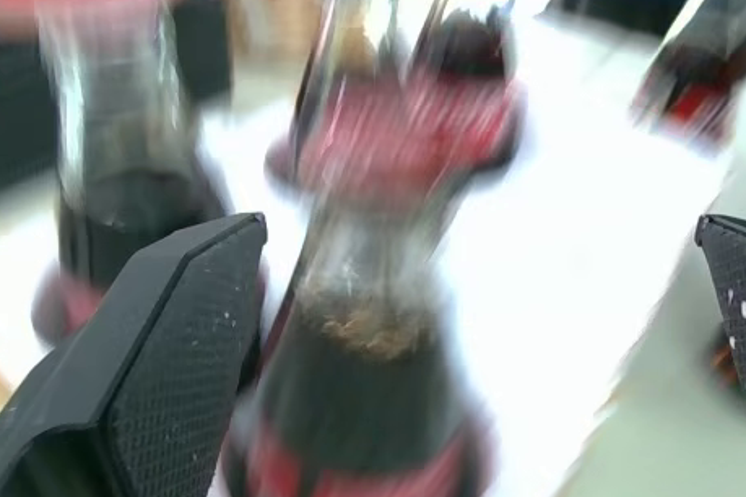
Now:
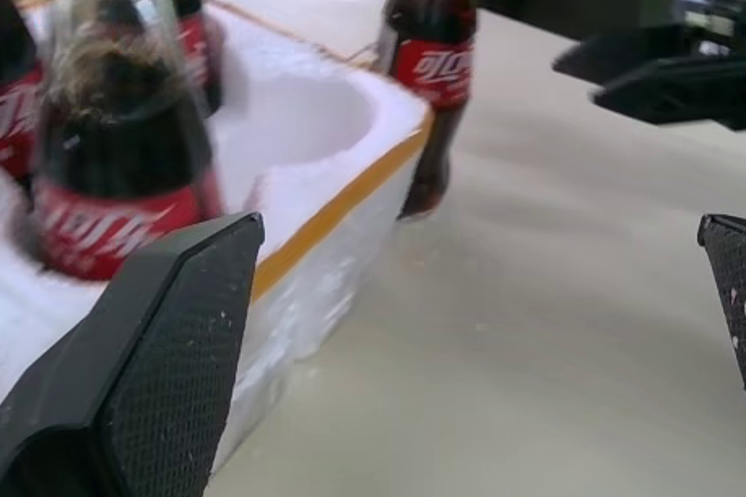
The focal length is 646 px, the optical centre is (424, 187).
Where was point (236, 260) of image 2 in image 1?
on the gripper
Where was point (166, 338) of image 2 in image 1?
on the gripper
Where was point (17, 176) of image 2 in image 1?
hidden
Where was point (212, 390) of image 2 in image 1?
on the gripper
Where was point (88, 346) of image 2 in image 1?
on the gripper
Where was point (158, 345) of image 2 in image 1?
on the gripper
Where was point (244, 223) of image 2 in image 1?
on the gripper
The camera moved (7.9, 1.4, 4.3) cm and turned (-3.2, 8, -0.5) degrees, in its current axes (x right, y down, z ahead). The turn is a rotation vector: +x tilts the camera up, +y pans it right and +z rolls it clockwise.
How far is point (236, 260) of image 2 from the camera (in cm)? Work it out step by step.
Match in image 1: it moves with the camera, so can't triangulate
Depth ~ 9.1 cm
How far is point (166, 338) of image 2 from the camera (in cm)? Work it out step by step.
Match in image 1: it moves with the camera, so can't triangulate
Depth ~ 6.7 cm
